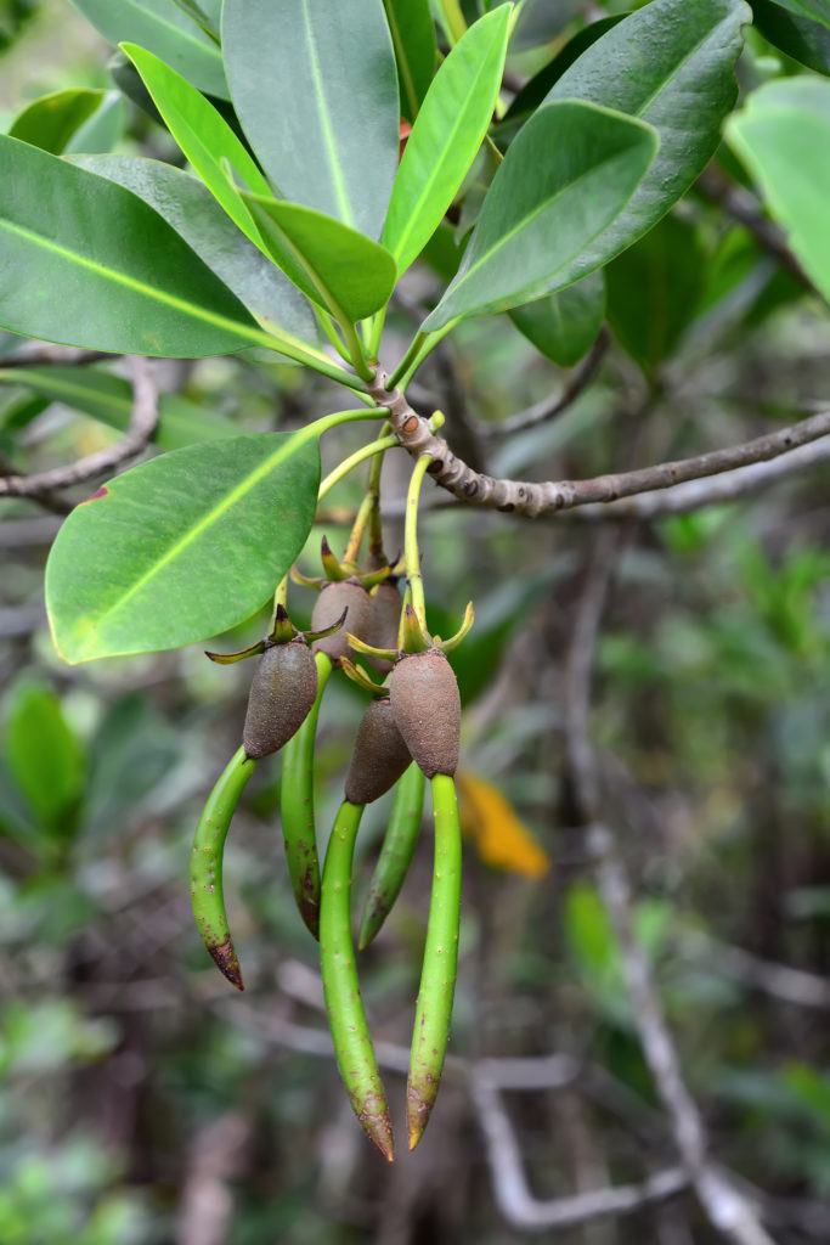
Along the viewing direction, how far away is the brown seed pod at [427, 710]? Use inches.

12.7

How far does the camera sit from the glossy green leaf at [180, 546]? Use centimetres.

33.4

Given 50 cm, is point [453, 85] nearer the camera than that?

Yes

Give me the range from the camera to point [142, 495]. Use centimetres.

33.8

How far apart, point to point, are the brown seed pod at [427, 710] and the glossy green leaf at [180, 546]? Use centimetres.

6.6

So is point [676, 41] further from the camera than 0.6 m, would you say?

No

